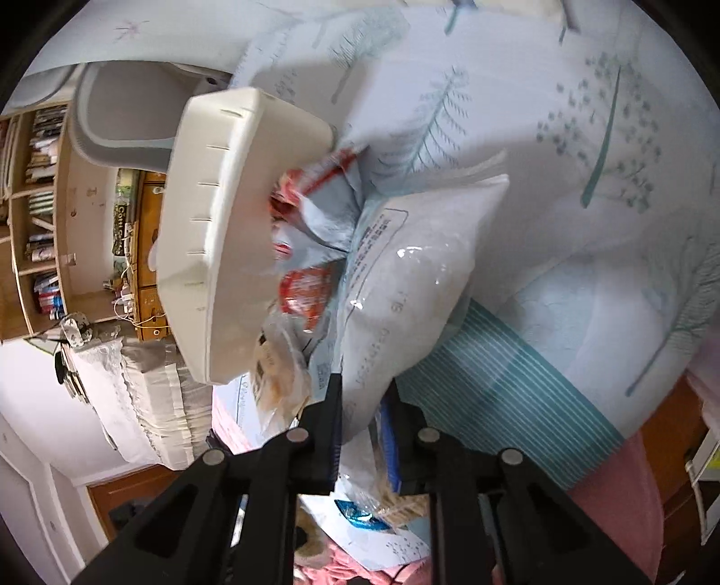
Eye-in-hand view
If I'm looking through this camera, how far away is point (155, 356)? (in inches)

It's 48 inches away.

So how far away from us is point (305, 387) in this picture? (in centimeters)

The depth is 23 centimeters.

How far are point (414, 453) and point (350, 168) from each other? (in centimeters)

Best guess: 16 centimeters.

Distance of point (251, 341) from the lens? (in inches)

It's roughly 10 inches from the lens.

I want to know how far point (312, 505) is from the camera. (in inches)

About 14 inches.

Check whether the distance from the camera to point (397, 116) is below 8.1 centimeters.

No

